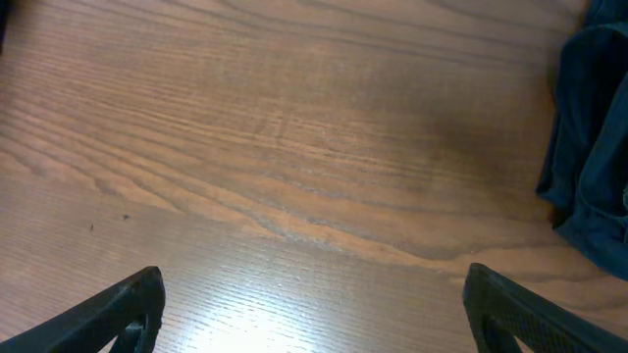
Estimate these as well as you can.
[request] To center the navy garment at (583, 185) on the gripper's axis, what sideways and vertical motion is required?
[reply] 204 millimetres right, then 34 millimetres down
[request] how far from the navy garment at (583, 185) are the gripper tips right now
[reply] 250 millimetres
